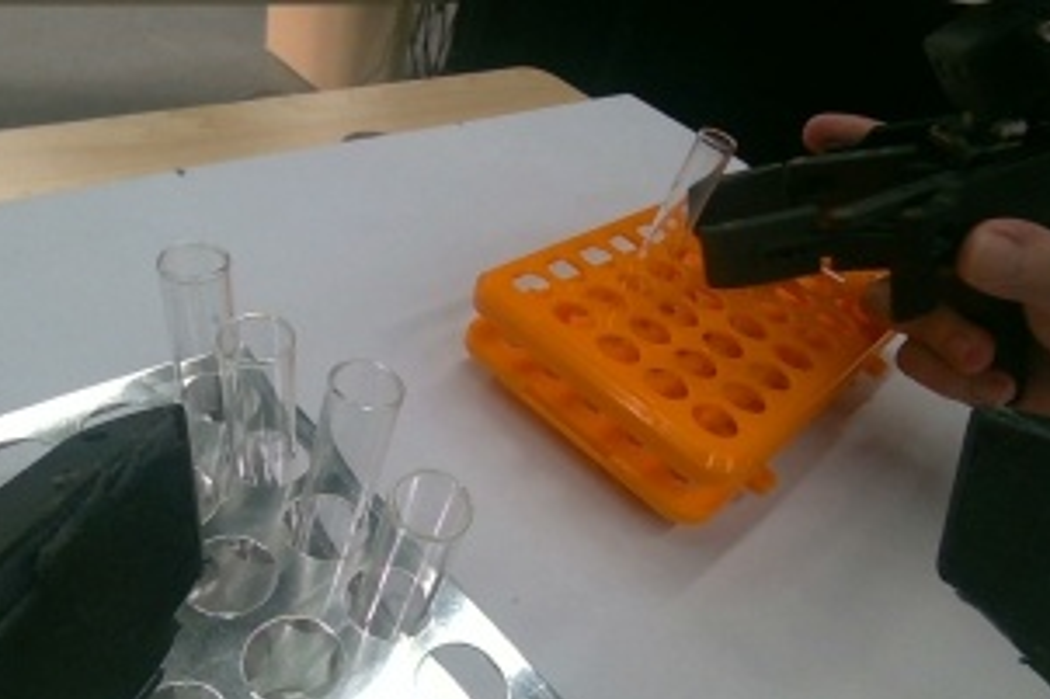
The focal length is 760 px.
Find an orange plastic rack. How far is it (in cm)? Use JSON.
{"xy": [676, 373], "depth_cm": 28.0}
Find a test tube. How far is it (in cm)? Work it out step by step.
Pixel: (196, 286)
Endpoints: (190, 245), (219, 501)
Span in pixels = sqrt((219 - 190)**2 + (501 - 245)**2) = 258 px
Real span ~ 5.6 cm
Distance from the camera = focal length * real span / span in pixels = 760 * 5.6 / 258 = 16.5 cm
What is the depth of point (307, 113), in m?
0.515
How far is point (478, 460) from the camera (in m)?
0.292
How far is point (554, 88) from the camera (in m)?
0.655
